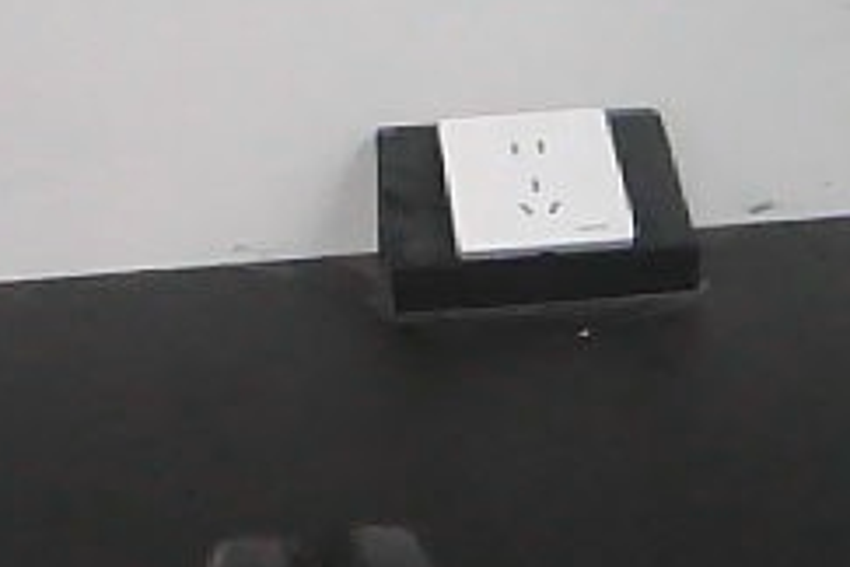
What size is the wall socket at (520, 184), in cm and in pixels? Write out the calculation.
Physical span ≈ 8.3 cm
Edge pixels: (450, 190), (620, 176)
Span in the image = √((620 - 450)² + (190 - 176)²) = 171 px
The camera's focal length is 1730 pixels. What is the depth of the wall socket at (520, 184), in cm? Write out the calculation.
Distance = focal length · physical span / span in the image = 1730 · 8.3 / 171 = 84.0 cm
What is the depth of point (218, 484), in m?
0.653
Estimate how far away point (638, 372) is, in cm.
73.0
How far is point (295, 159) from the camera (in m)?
0.886
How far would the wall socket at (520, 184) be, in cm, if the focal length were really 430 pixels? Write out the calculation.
Distance = focal length · physical span / span in the image = 430 · 8.3 / 171 = 20.9 cm
